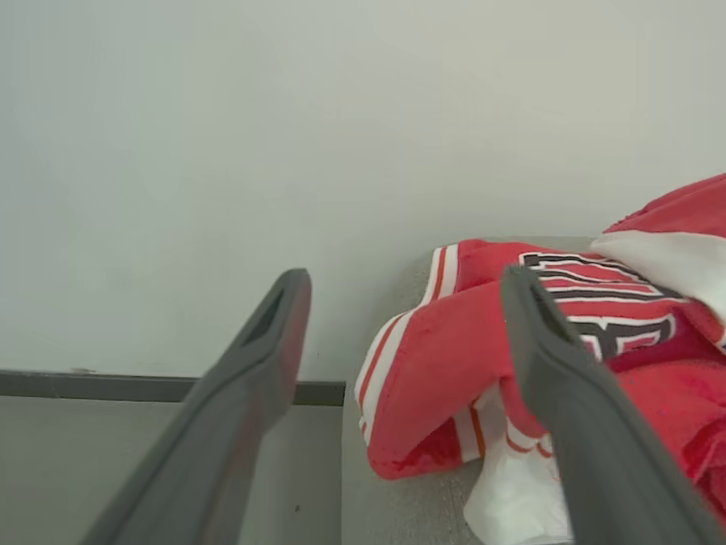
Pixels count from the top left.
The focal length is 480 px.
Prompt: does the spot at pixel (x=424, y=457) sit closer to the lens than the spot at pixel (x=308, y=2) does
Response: Yes.

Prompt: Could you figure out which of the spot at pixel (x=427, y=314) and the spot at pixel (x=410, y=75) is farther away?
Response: The spot at pixel (x=410, y=75).

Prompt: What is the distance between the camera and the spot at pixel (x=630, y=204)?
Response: 40.4 centimeters.

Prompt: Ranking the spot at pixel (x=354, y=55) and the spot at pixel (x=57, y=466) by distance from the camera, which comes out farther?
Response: The spot at pixel (x=57, y=466).

